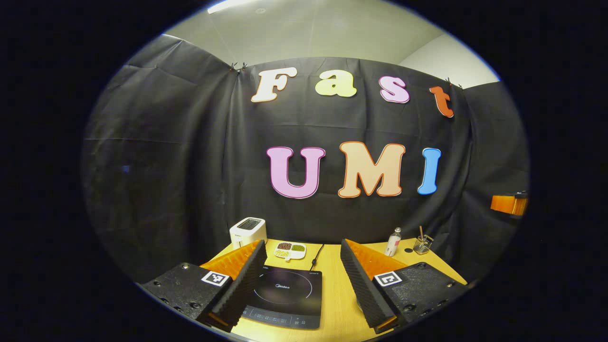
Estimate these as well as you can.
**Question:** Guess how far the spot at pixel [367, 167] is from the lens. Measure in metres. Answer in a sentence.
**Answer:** The distance between the lens and the spot at pixel [367, 167] is 0.679 metres.

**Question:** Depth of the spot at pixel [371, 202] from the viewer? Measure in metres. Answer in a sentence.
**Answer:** The range from the camera to the spot at pixel [371, 202] is 0.705 metres.

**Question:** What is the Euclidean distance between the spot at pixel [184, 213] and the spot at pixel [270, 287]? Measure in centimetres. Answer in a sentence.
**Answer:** Taking depth into account, the spot at pixel [184, 213] and the spot at pixel [270, 287] are 53.9 centimetres apart.

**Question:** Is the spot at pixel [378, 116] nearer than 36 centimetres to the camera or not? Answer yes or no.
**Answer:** No

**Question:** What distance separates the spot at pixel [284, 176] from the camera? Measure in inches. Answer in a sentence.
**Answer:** The distance between the lens and the spot at pixel [284, 176] is 29.8 inches.

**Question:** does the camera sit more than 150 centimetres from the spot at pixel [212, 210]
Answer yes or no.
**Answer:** No

